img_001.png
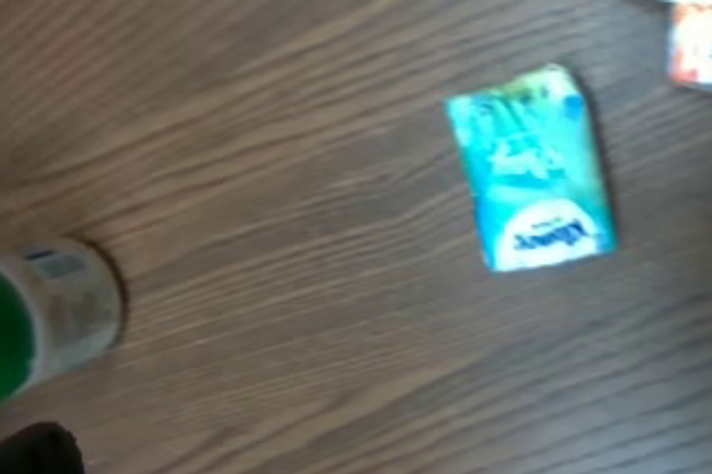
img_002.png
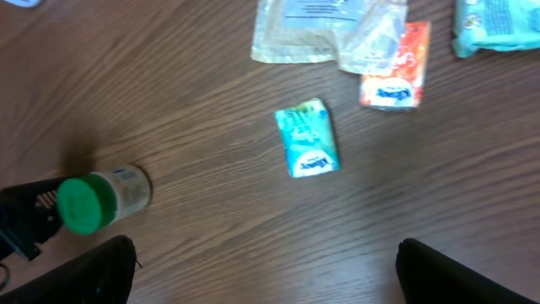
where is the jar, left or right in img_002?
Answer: Left
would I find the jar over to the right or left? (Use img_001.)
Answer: Left
